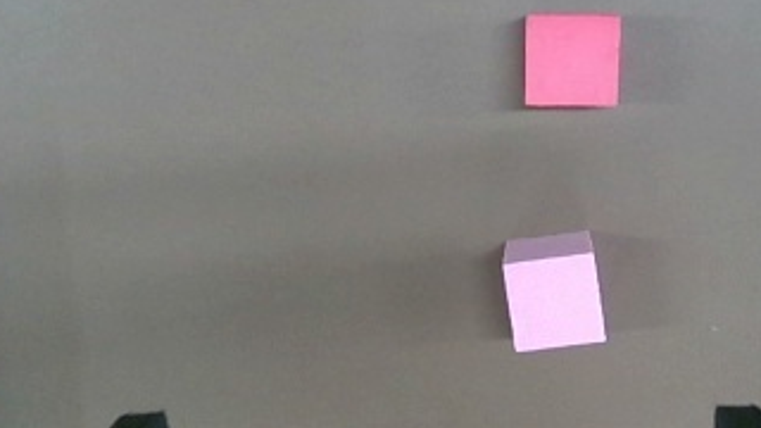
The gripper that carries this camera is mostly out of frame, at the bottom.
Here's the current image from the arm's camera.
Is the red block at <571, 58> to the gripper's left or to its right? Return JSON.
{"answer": "right"}
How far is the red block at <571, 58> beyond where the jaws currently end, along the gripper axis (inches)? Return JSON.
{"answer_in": 16.9}
